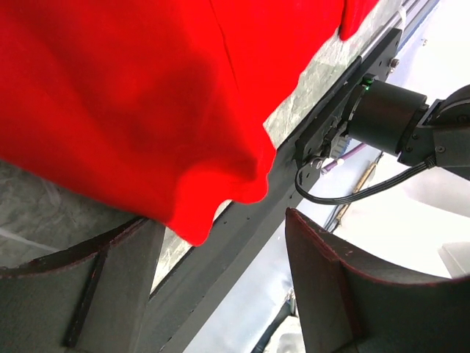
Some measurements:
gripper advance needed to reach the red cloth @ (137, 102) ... 0.8 cm
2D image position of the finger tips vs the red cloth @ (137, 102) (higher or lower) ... lower
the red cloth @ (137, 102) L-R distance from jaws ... 3.0 cm left
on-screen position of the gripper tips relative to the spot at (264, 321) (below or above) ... above
